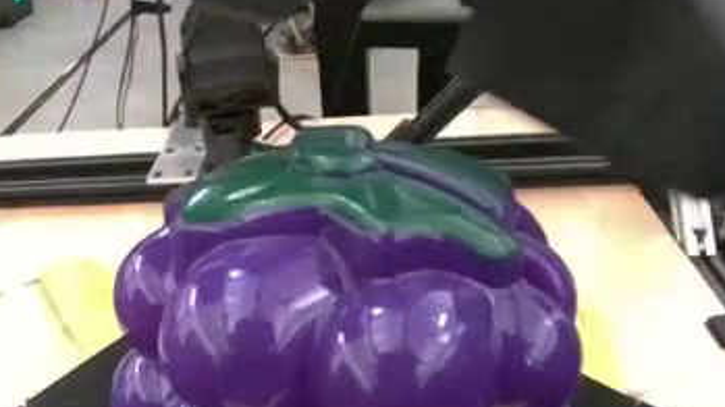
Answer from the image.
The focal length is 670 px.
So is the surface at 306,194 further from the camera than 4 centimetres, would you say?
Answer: Yes.
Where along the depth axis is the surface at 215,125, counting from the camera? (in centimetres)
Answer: 62.9 centimetres.
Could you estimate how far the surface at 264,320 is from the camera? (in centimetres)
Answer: 6.2 centimetres.
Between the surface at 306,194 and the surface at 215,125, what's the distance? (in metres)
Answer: 0.578 metres.
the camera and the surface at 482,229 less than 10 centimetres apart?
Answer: Yes.
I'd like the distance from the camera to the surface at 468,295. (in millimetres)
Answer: 66 millimetres.
